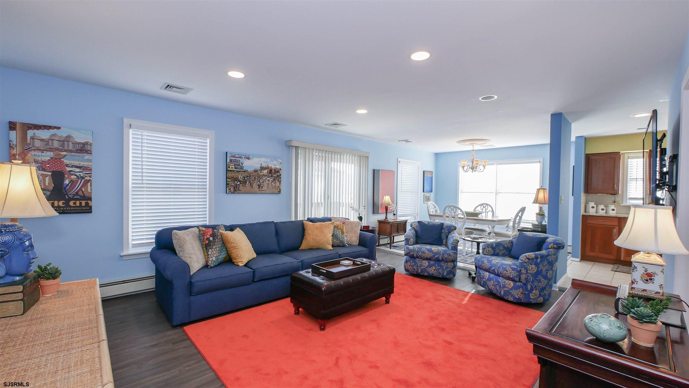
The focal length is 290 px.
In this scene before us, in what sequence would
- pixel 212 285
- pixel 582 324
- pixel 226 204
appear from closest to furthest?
1. pixel 582 324
2. pixel 212 285
3. pixel 226 204

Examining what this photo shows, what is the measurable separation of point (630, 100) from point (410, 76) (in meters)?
2.98

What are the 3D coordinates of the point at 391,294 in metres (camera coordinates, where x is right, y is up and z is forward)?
(0.61, -1.30, 3.81)

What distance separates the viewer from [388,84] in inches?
126

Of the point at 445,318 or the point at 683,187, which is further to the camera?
the point at 445,318

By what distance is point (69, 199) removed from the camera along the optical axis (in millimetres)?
3256

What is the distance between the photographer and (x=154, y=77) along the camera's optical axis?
10.2 feet

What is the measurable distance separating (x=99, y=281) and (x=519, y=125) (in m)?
6.65

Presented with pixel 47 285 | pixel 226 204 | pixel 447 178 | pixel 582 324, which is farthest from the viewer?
pixel 447 178

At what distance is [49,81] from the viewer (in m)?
3.15

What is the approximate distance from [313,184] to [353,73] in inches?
117

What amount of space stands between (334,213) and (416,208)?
3.30 m

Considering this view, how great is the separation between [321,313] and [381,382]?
36.0 inches

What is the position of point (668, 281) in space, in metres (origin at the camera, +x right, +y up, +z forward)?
(2.84, -0.76, 2.58)

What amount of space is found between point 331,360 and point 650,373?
6.26 ft

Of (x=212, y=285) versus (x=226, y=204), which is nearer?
(x=212, y=285)

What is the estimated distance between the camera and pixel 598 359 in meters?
1.25

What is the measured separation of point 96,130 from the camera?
3432 mm

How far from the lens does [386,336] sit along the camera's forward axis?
9.14 feet

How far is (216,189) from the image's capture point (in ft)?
14.6

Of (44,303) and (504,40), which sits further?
(504,40)

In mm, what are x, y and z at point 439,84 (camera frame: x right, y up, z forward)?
(1036, 1186, 3199)

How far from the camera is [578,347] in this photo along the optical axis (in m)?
1.30
